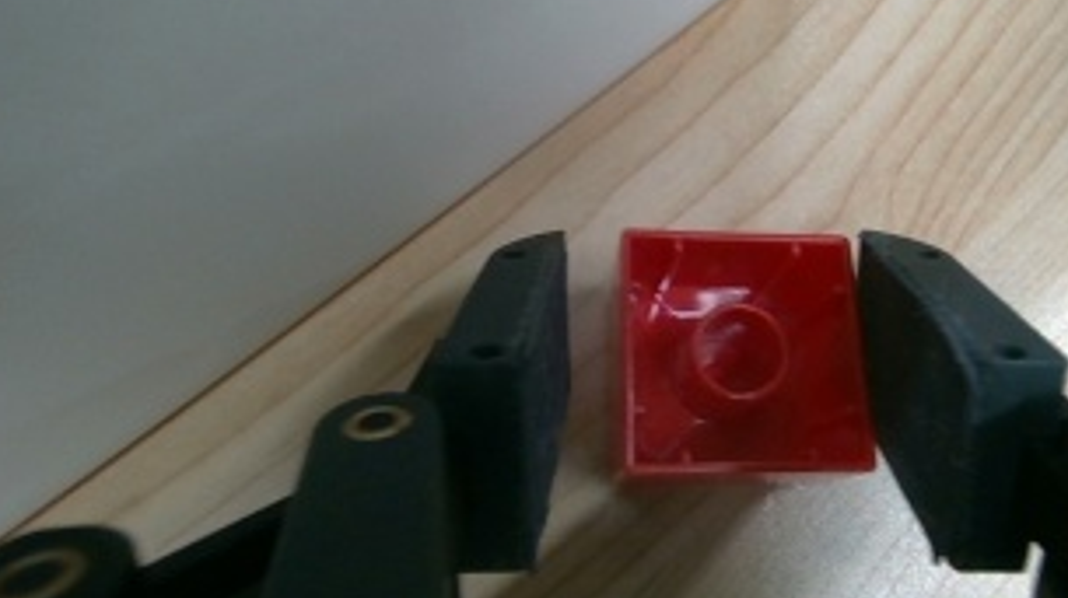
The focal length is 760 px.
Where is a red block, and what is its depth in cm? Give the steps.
Location: (744, 368)
Endpoints: (625, 354), (859, 354)
Apparent size = 859 - 625 = 234 px
Actual size ≈ 2.9 cm
Depth = focal length × actual size / apparent size = 760 × 2.9 / 234 = 9.4 cm
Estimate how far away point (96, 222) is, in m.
0.061
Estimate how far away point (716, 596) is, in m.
0.107
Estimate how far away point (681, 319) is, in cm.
9.0
